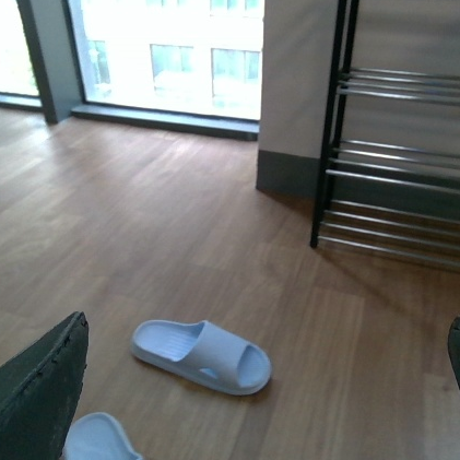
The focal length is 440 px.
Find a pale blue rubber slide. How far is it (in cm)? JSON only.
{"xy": [200, 352], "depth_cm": 68.0}
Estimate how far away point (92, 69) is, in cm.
175.2
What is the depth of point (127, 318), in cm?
79.7
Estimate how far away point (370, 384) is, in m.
0.681
